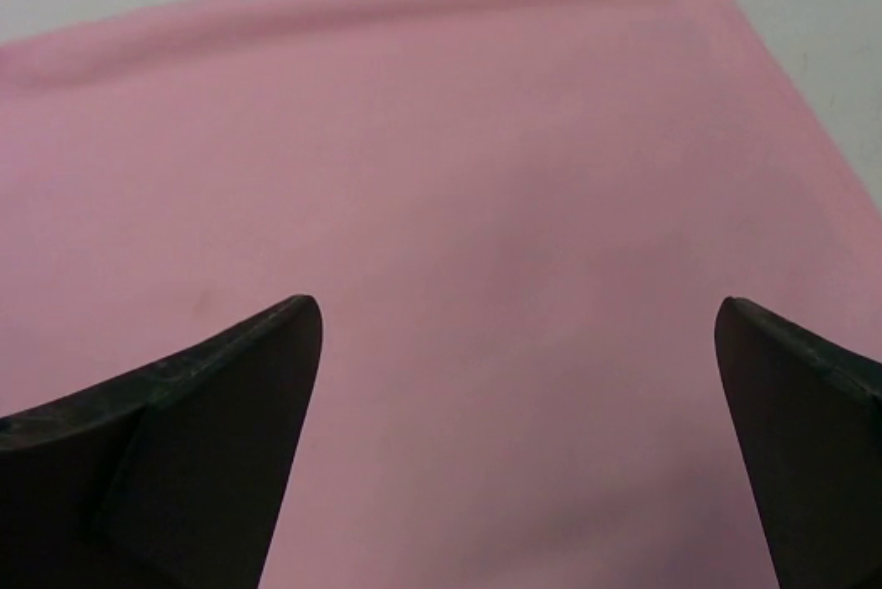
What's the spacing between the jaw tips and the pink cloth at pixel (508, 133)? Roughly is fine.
approximately 18 cm
